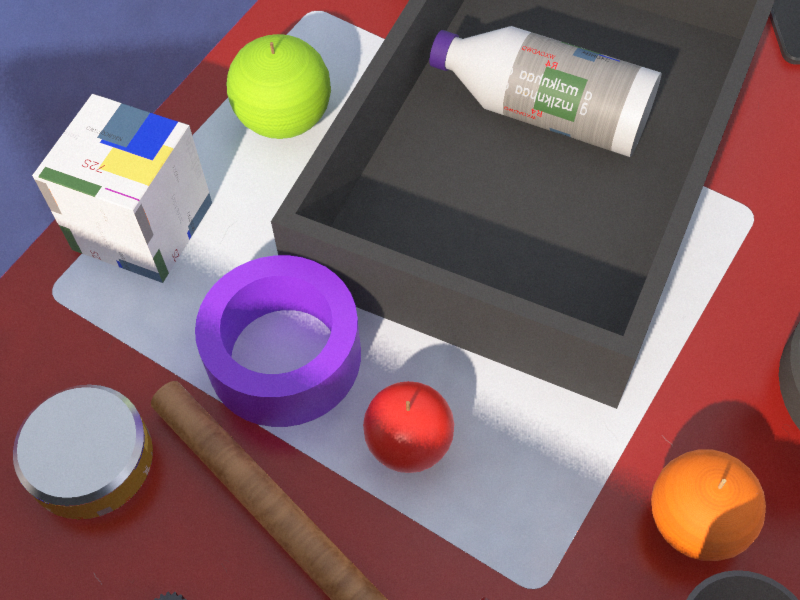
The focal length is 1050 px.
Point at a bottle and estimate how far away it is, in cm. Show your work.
Pixel: (552, 85)
Edges: (433, 44), (648, 116)
Apparent span = sqrt((648 - 433)^2 + (116 - 44)^2) = 227 px
Physical span ≈ 17.8 cm
Depth = focal length * physical span / apparent span = 1050 * 17.8 / 227 = 82.3 cm
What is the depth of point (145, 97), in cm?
130.9
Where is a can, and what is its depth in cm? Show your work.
Pixel: (83, 452)
Edges: (36, 500), (131, 404)
Apparent span = sqrt((131 - 36)^2 + (500 - 404)^2) = 135 px
Physical span ≈ 8.3 cm
Depth = focal length * physical span / apparent span = 1050 * 8.3 / 135 = 64.6 cm
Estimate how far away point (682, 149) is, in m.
0.83
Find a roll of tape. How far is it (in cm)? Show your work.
Pixel: (267, 296)
Edges: (266, 257), (290, 425)
Apparent span = sqrt((290 - 266)^2 + (425 - 257)^2) = 170 px
Physical span ≈ 11.8 cm
Depth = focal length * physical span / apparent span = 1050 * 11.8 / 170 = 72.9 cm
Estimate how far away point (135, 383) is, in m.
0.74
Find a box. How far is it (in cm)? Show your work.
Pixel: (125, 187)
Edges: (57, 142), (196, 228)
Apparent span = sqrt((196 - 57)^2 + (228 - 142)^2) = 163 px
Physical span ≈ 12.0 cm
Depth = focal length * physical span / apparent span = 1050 * 12.0 / 163 = 77.3 cm
